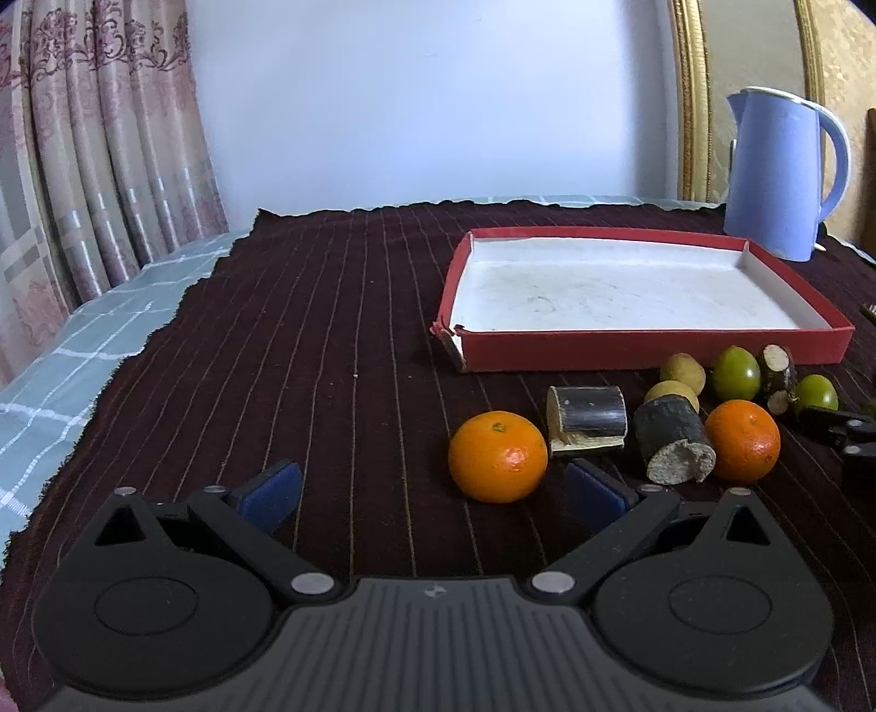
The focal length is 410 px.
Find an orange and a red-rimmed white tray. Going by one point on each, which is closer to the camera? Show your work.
Orange: pixel (497, 458), depth ≈ 15.5 cm
Red-rimmed white tray: pixel (530, 297), depth ≈ 32.0 cm
Compare the depths: 15.5 < 32.0
Answer: orange
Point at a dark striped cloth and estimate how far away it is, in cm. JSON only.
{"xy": [305, 354], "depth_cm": 28.4}
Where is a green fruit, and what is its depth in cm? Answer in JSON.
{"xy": [734, 369], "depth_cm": 18.2}
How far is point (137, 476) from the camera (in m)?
0.188
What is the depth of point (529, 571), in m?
0.133
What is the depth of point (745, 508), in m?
0.070
